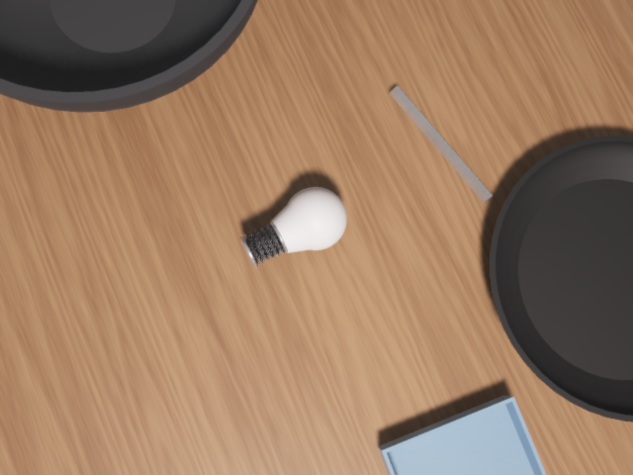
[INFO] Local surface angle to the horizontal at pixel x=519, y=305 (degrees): 25 degrees
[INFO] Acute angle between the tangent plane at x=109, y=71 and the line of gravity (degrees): 57 degrees
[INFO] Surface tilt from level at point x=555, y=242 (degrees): 0 degrees
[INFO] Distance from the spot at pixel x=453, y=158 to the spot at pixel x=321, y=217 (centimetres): 8.0cm
